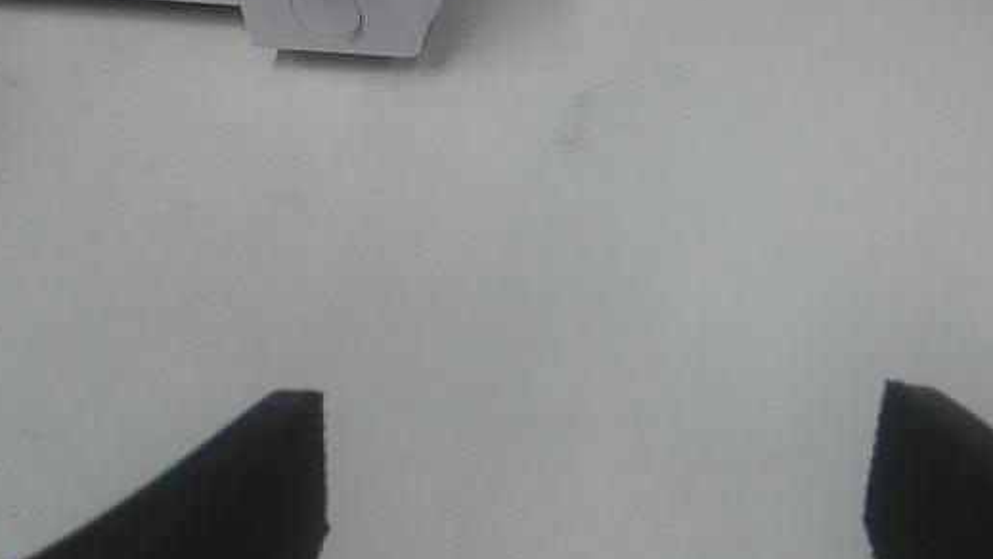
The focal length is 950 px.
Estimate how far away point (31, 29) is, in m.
0.56
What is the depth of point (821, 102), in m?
0.53
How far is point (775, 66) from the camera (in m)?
0.55
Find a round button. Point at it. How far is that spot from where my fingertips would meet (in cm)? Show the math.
Where the fingertips would meet: pixel (601, 456), depth ~ 12.0 cm
Round button: pixel (324, 6), depth ~ 49.9 cm
Ahead = object depth - fingertip depth = 49.9 - 12.0 = 37.9 cm
Right of the fingertips ~ -14.3 cm
Down from the fingertips ~ -13.6 cm
Total distance = sqrt(ahead**2 + right**2 + down**2) = sqrt(37.9**2 + (-14.3)**2 + (-13.6)**2) = 42.7 cm
